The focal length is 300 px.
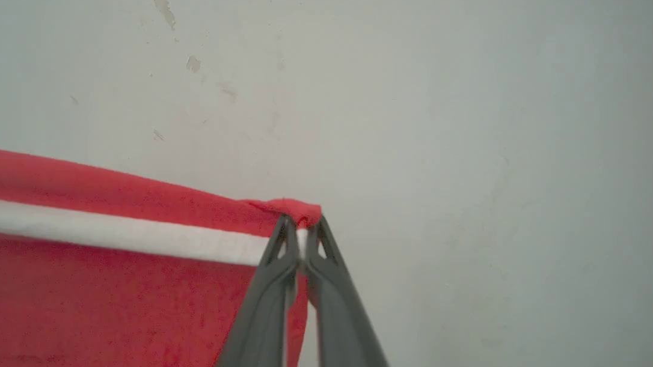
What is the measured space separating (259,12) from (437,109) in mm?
219

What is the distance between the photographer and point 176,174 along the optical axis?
1.194ft

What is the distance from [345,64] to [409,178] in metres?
0.14

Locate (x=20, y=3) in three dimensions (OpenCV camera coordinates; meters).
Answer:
(-0.407, -0.241, 0.344)

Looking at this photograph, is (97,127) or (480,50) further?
(97,127)

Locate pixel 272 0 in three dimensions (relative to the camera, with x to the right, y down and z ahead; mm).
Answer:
(-59, -198, 313)

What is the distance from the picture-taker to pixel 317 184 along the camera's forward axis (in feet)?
1.12

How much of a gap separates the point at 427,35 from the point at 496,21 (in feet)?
0.22

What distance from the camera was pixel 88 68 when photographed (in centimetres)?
35.9

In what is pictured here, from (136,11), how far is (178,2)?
0.192 ft

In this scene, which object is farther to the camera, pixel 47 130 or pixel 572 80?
pixel 47 130

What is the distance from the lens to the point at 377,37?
1.034 ft

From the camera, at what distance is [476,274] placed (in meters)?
0.36

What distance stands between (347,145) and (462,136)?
0.12m

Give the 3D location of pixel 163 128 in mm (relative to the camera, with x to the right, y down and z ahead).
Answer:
(-205, -69, 360)

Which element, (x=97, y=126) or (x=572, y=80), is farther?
(x=97, y=126)

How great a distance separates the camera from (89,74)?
0.36m

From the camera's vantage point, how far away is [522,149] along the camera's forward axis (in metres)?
0.33

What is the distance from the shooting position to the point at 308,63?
323mm

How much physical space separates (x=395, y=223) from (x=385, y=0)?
23.8 centimetres

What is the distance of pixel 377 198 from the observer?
1.120ft
